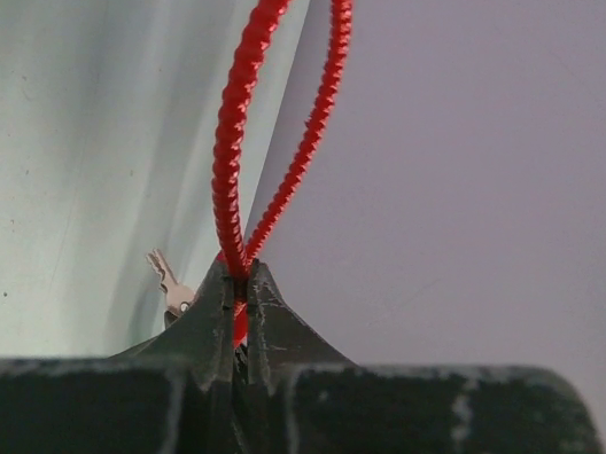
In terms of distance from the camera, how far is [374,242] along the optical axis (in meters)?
0.798

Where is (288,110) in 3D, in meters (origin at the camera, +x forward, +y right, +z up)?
(0.787, -0.025, 0.186)

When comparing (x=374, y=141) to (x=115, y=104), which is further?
(x=374, y=141)

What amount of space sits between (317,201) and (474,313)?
29.1 cm

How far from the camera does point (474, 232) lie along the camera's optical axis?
763 mm

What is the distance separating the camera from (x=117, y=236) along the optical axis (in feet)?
1.479

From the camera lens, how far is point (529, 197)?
745mm

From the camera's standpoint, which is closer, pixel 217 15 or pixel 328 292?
pixel 217 15

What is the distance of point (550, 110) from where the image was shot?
73.4 centimetres

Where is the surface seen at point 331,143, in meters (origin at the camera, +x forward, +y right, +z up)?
(0.805, 0.043, 0.135)

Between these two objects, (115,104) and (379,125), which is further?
(379,125)

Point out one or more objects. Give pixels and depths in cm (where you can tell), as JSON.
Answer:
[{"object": "silver key blade", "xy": [166, 282], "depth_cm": 55.2}, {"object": "red cable shackle", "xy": [253, 107]}]

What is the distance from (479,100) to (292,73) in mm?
284

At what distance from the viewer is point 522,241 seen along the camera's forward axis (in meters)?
0.750

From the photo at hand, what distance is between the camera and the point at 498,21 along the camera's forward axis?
744 millimetres

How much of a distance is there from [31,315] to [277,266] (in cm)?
49.5

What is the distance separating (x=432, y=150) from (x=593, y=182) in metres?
0.219

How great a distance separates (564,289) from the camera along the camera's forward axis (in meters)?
0.741
